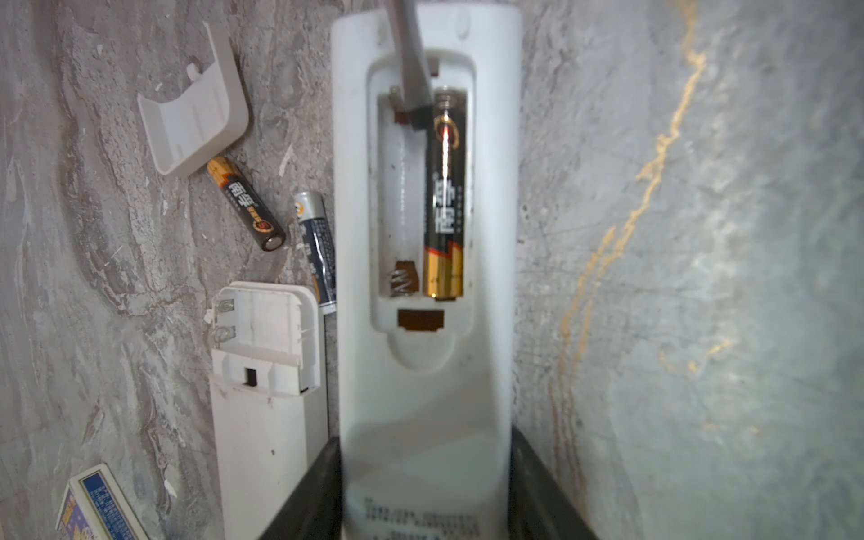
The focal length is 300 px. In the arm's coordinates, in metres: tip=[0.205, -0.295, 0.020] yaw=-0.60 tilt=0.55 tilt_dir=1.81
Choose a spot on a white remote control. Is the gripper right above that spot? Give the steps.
White remote control: pixel (425, 397)
Going straight down, the gripper lands at: (420, 454)
Offset right in the image ≈ 0.007 m
Offset up in the image ≈ 0.023 m
Image right, in the arm's axes = (cos(yaw), sin(yaw)) = (cos(-0.60), sin(-0.60)) = (0.825, -0.565)
Image up, in the arm's axes = (-sin(yaw), cos(yaw)) = (0.565, 0.825)
Move = offset right · image right + offset up · image up = 0.007 · (0.825, -0.565) + 0.023 · (0.565, 0.825) = (0.019, 0.015) m
Goal = tip + move = (0.205, -0.295) + (0.019, 0.015) = (0.224, -0.280) m
Distance to move = √(0.019² + 0.015²) = 0.024 m
Lined up (within 0.02 m)? 0.024 ≥ 0.02, so no
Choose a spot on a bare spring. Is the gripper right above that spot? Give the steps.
Bare spring: pixel (402, 280)
Going straight down, the gripper lands at: (420, 454)
Offset right in the image ≈ -0.001 m
Offset up in the image ≈ 0.051 m
Image right, in the arm's axes = (cos(yaw), sin(yaw)) = (cos(-0.60), sin(-0.60)) = (0.825, -0.565)
Image up, in the arm's axes = (-sin(yaw), cos(yaw)) = (0.565, 0.825)
Move = offset right · image right + offset up · image up = -0.001 · (0.825, -0.565) + 0.051 · (0.565, 0.825) = (0.028, 0.043) m
Goal = tip + move = (0.205, -0.295) + (0.028, 0.043) = (0.233, -0.252) m
Distance to move = √(0.028² + 0.043²) = 0.051 m
Lined up (within 0.02 m)? 0.051 ≥ 0.02, so no
